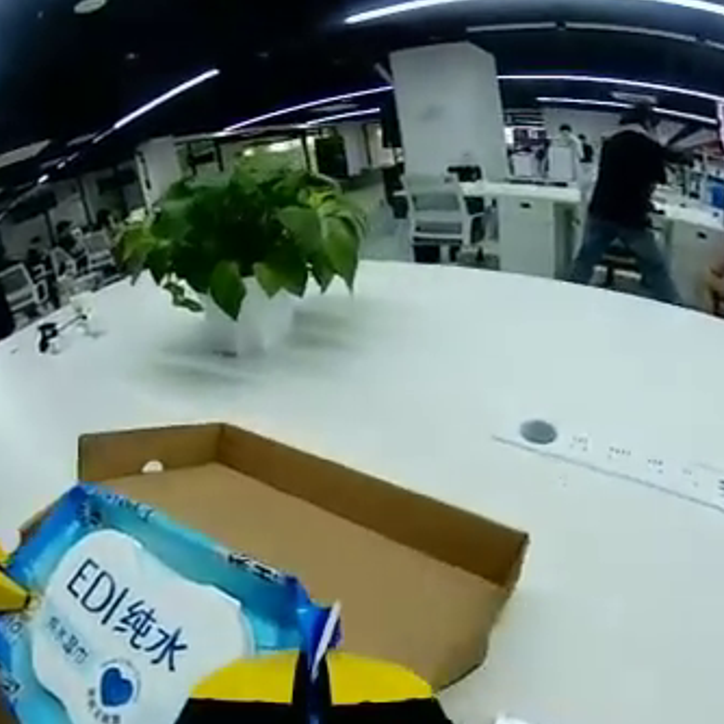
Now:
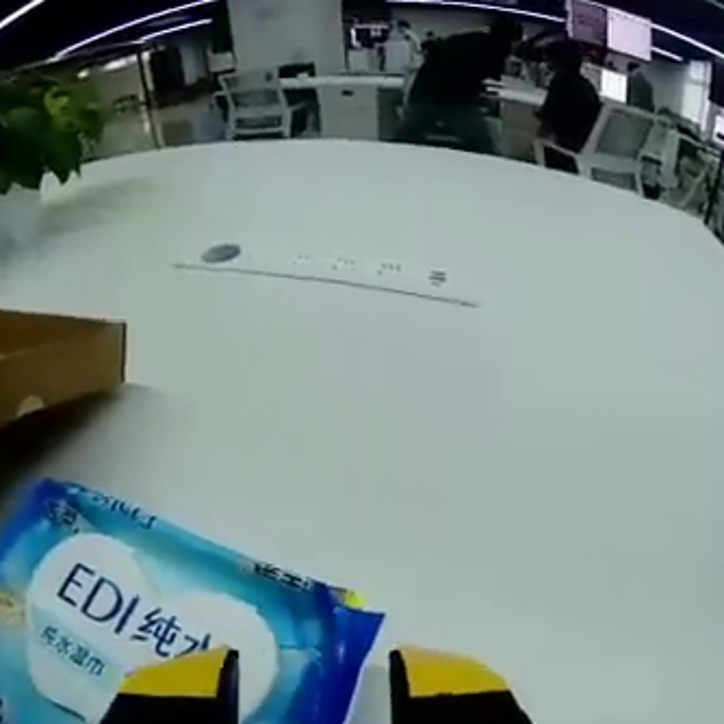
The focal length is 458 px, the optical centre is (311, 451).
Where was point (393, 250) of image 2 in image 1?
[683, 449]
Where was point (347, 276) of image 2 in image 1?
[660, 480]
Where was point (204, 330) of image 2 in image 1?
[559, 530]
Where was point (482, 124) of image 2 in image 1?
[653, 245]
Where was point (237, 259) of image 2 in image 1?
[556, 442]
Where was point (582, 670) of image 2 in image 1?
out of view
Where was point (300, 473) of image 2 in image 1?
[670, 691]
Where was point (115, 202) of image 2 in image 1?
[372, 324]
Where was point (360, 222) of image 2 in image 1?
[645, 408]
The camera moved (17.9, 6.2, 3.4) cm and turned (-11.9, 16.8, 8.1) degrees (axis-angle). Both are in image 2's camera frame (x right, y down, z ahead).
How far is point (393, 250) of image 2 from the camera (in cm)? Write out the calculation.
Same point in image 1: (683, 449)
Lens distortion: too large to triangulate
Estimated depth ~ 40.5 cm
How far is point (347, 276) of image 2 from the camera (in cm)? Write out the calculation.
Same point in image 1: (660, 480)
Lens distortion: too large to triangulate
Estimated depth ~ 37.4 cm
